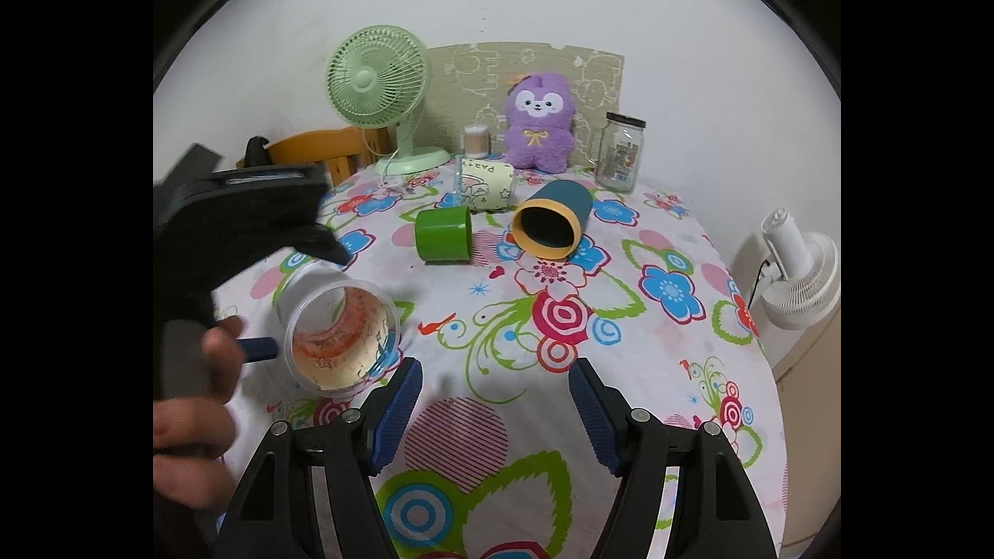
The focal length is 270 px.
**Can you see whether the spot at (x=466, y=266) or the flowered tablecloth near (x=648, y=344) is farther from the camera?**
spot at (x=466, y=266)

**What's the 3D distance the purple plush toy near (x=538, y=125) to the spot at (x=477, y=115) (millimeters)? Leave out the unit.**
184

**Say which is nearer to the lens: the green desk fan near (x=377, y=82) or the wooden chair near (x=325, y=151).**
green desk fan

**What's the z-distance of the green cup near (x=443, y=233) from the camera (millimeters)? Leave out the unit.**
220

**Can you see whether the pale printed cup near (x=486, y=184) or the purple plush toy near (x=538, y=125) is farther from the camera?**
purple plush toy

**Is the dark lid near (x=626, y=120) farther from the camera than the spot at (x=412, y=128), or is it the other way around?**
spot at (x=412, y=128)

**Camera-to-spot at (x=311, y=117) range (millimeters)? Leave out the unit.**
546

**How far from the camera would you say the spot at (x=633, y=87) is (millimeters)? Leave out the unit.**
367

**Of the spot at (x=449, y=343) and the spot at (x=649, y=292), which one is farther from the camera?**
spot at (x=649, y=292)

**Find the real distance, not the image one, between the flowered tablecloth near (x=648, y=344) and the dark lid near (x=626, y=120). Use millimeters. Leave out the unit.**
365

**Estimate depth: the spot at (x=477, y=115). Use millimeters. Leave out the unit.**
505

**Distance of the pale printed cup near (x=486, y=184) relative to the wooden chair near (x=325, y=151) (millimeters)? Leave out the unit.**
668

